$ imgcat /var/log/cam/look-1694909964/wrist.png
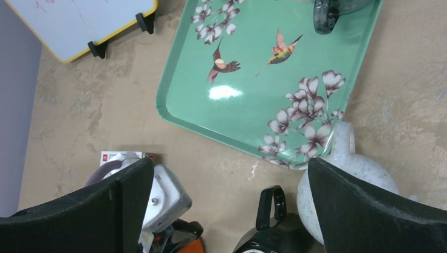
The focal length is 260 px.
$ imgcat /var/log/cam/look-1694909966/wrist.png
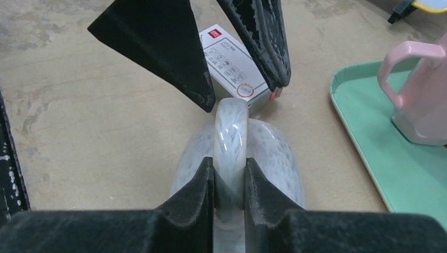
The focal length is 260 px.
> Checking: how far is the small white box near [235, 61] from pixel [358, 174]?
17.1 centimetres
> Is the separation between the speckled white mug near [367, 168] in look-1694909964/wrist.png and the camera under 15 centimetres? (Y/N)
N
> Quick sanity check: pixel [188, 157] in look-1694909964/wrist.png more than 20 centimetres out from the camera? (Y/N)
Y
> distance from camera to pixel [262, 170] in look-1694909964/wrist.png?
36.4 centimetres
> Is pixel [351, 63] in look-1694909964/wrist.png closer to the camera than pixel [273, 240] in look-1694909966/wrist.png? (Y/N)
N
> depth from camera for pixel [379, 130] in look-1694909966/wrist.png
27.8 centimetres
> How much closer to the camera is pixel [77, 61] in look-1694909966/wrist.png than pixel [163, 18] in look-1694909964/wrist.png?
18.7 centimetres
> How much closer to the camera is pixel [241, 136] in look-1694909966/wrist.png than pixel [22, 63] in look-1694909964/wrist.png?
61.7 centimetres
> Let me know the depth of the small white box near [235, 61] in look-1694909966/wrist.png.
28.4 centimetres
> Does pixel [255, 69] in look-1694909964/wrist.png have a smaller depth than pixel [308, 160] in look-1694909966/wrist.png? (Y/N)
N
